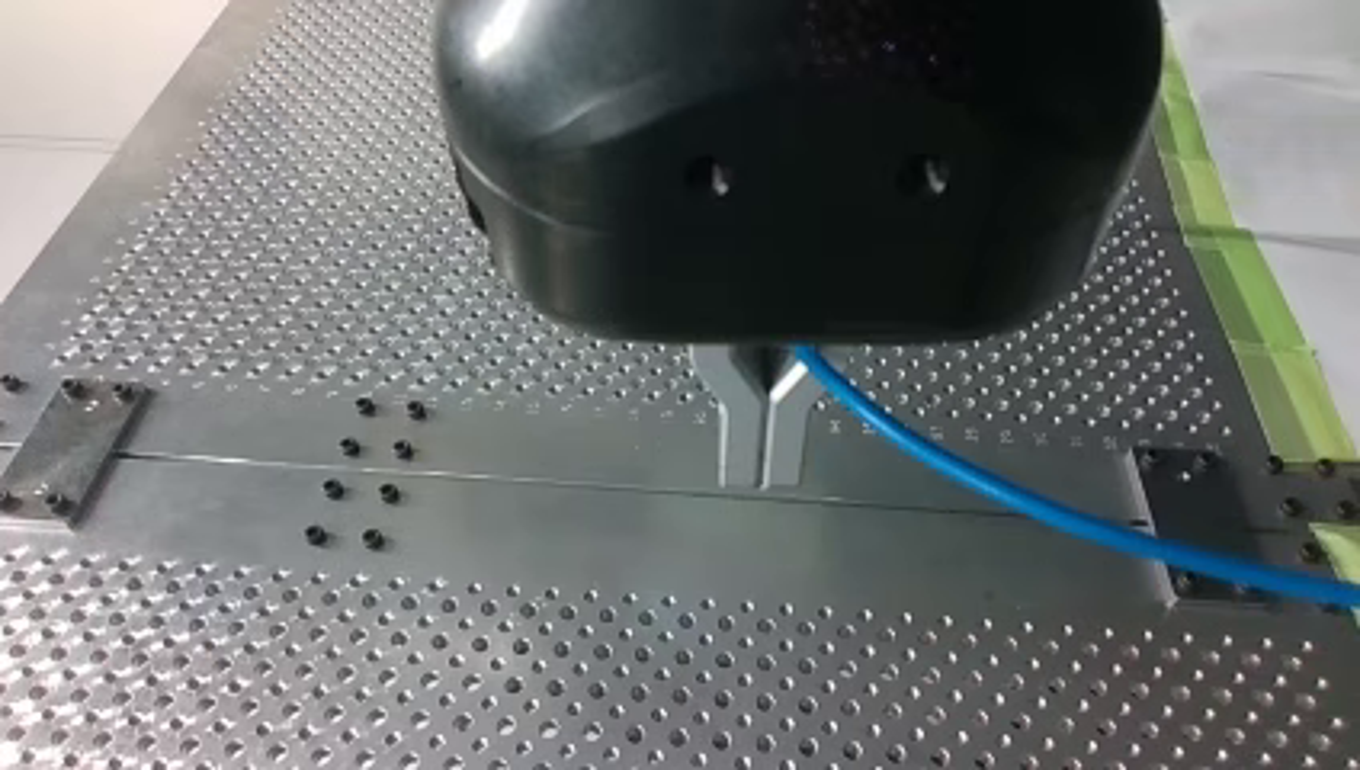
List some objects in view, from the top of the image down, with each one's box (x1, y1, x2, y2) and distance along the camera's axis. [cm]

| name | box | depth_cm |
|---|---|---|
| green tape | [1155, 38, 1357, 462] | 58.4 |
| metal bracket plate | [0, 379, 148, 526] | 53.5 |

